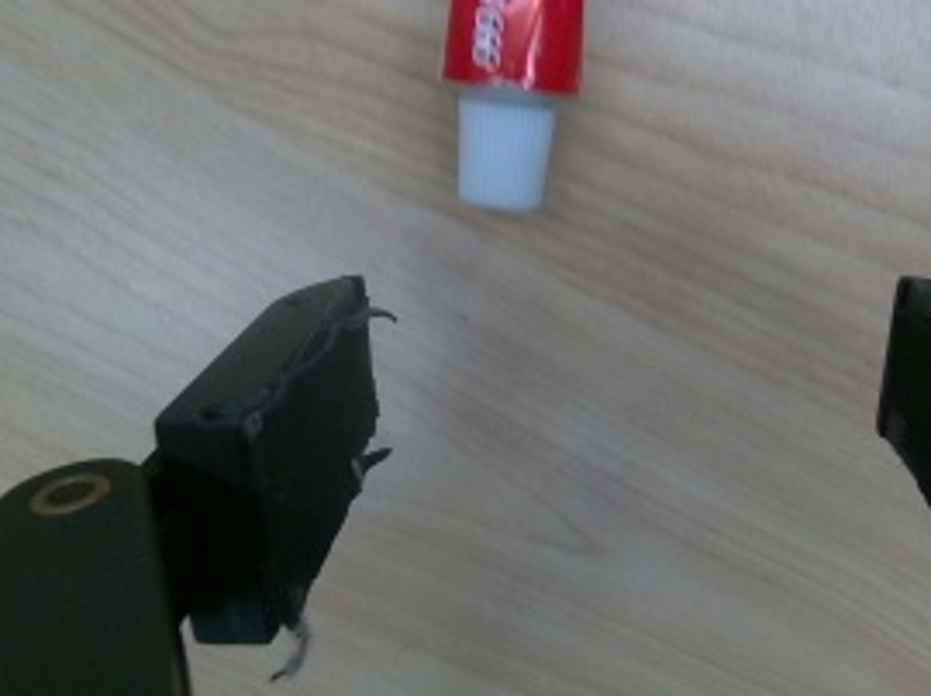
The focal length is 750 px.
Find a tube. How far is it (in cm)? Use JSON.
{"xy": [518, 18], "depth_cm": 10.3}
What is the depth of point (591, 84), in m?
0.12
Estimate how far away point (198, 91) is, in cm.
12.4
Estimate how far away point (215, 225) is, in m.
0.13
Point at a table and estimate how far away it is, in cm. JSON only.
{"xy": [870, 129], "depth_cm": 12.9}
